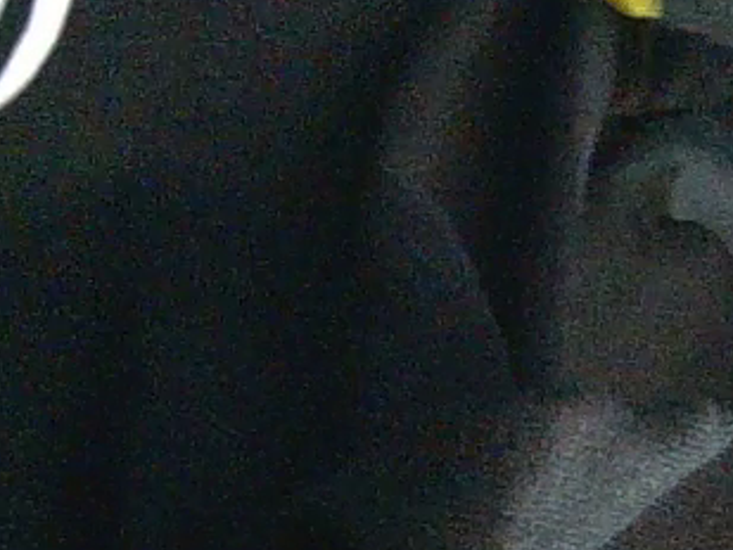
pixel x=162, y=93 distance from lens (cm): 16
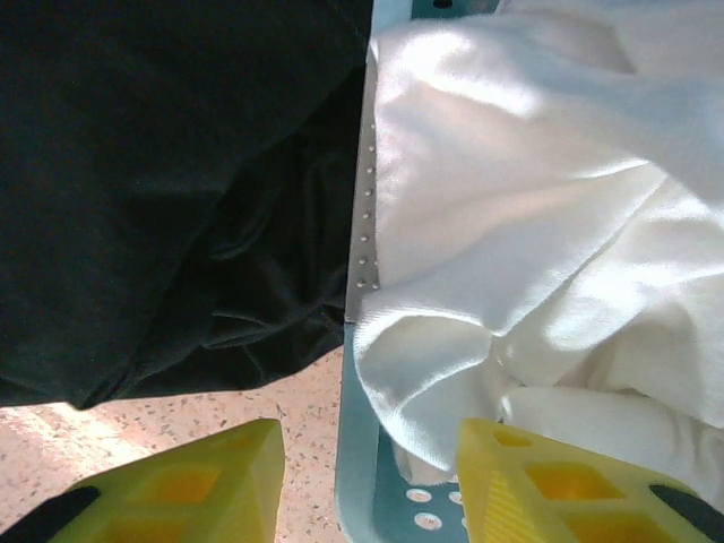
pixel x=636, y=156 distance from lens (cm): 7
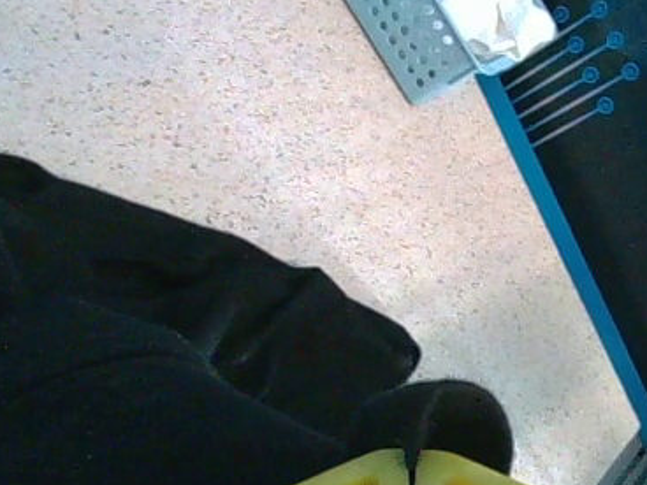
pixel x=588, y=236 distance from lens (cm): 74
